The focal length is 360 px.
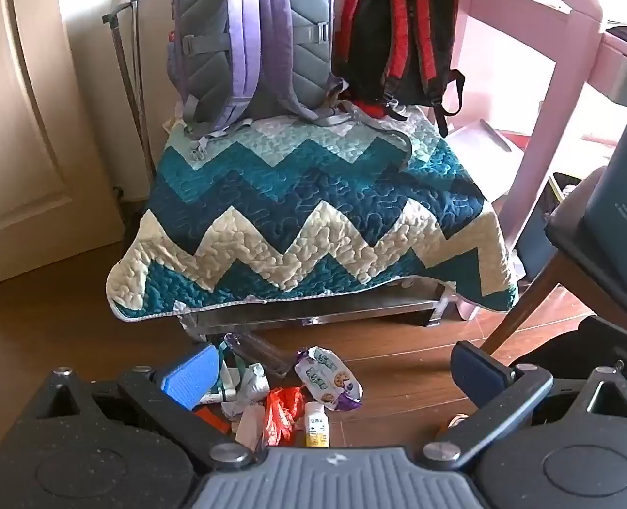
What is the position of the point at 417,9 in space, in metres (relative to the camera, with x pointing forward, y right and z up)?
(0.678, 0.233, 0.574)

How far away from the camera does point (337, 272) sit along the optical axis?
0.64m

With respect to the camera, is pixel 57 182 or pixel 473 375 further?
pixel 57 182

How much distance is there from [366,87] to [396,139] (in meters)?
0.16

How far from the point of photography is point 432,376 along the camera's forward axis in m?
0.79

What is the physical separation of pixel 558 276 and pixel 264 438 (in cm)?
61.7

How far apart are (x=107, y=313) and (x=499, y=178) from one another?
43.70 inches

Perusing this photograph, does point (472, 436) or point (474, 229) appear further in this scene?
point (474, 229)

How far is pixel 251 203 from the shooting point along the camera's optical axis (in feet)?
1.93

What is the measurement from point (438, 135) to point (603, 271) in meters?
0.48

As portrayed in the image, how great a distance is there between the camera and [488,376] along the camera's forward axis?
0.10 meters

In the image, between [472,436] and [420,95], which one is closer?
[472,436]

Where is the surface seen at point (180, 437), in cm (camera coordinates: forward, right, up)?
(6.4, -2.8, -3.7)

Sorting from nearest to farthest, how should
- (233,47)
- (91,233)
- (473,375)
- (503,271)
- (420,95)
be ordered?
(473,375)
(233,47)
(503,271)
(420,95)
(91,233)

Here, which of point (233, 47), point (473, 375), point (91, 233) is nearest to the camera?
point (473, 375)

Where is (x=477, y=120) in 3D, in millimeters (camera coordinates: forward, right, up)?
(985, 501, 417)

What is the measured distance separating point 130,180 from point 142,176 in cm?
4.6

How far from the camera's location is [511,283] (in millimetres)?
661

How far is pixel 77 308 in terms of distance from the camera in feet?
2.94

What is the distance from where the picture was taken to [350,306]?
0.79 metres

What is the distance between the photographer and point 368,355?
32.62 inches

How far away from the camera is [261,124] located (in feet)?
2.51

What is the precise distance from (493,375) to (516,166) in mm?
955
